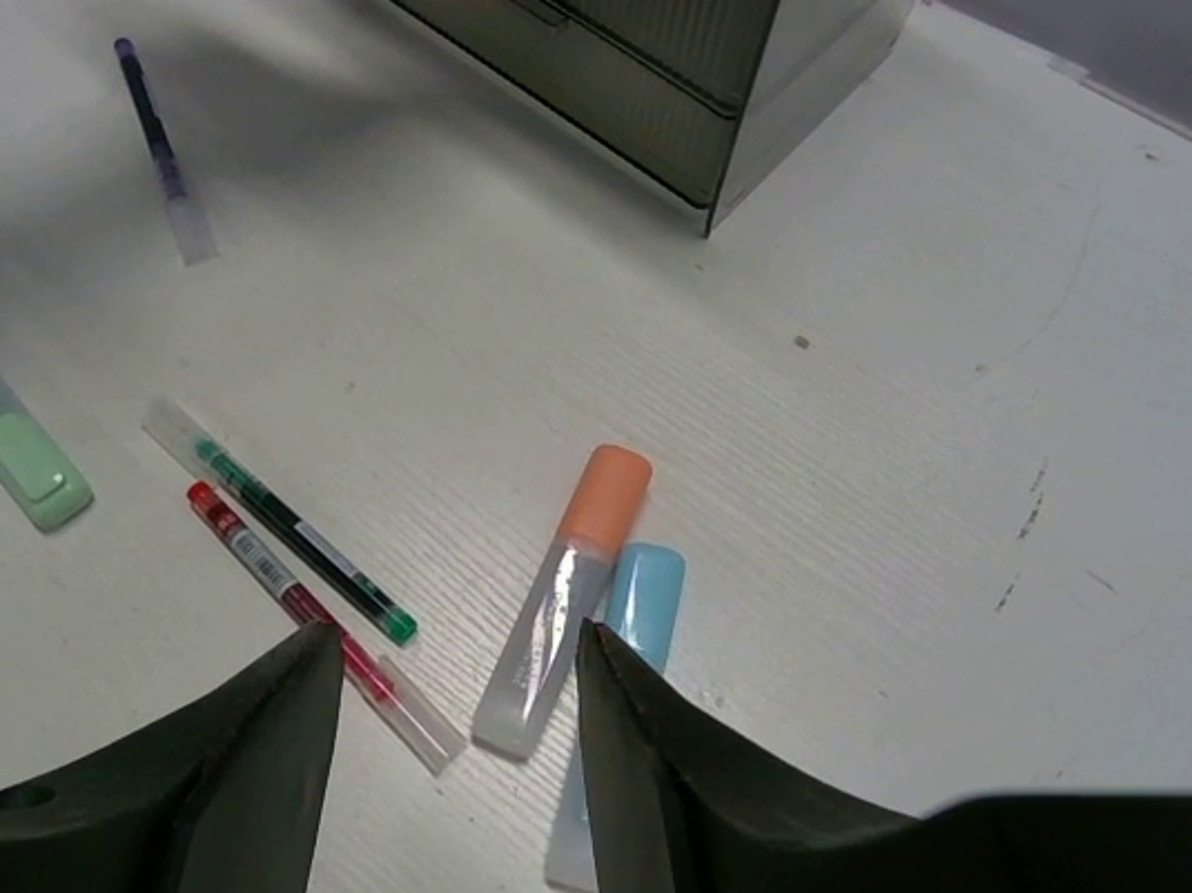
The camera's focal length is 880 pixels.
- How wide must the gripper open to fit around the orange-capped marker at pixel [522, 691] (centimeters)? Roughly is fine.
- 2cm
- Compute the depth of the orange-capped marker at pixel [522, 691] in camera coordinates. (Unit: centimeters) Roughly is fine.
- 30cm
